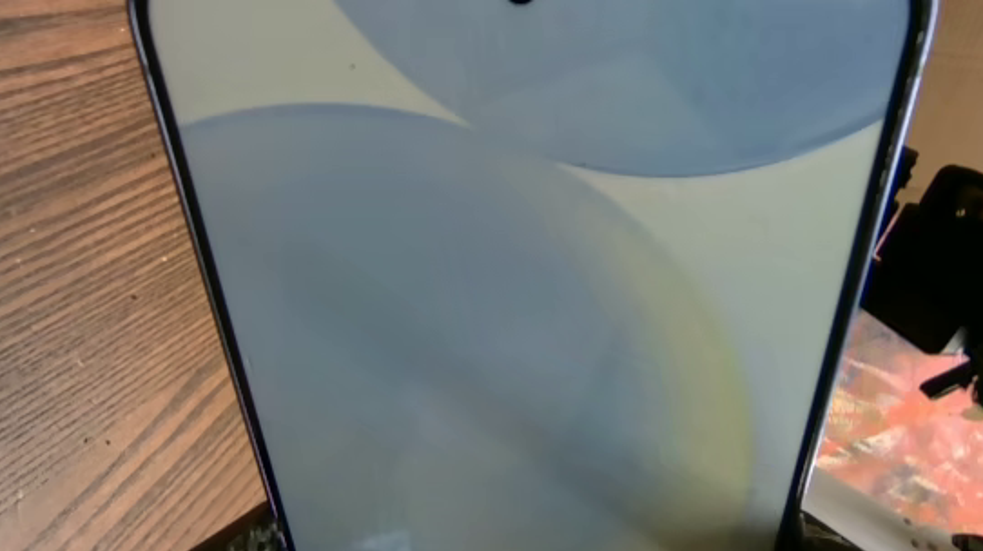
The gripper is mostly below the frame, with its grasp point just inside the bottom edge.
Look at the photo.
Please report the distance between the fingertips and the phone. 5.7 centimeters.
